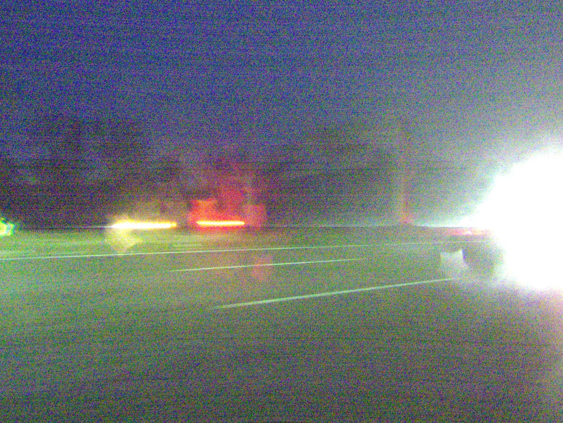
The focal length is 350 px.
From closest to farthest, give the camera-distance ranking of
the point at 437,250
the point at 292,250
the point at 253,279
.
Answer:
the point at 253,279 → the point at 292,250 → the point at 437,250

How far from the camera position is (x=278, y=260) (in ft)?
34.1

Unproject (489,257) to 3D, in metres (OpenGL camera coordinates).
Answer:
(7.28, -1.55, -12.08)

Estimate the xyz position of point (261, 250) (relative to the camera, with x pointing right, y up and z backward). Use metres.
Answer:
(-0.75, -1.39, -12.88)

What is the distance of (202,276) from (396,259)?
6.48 metres

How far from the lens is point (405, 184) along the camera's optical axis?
22.5 metres

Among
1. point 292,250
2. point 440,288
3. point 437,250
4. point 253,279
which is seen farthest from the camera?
point 437,250

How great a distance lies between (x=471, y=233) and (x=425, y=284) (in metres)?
18.9

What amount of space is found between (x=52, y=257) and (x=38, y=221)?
1.88m

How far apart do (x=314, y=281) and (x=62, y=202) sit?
171 feet

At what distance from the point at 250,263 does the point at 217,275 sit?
2.06 m

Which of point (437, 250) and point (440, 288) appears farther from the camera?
point (437, 250)

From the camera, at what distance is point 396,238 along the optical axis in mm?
19516

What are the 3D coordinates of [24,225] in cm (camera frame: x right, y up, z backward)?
(-1005, -52, -1358)

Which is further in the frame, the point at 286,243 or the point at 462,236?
the point at 462,236

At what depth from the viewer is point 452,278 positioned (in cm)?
814

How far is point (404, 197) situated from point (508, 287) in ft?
51.5

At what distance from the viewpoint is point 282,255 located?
39.1 feet

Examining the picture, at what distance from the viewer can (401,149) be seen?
22.4 m

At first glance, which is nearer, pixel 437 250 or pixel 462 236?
pixel 437 250

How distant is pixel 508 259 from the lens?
38.7 feet

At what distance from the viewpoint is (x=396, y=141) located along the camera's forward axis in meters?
22.6

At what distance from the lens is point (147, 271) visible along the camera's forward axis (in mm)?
8273
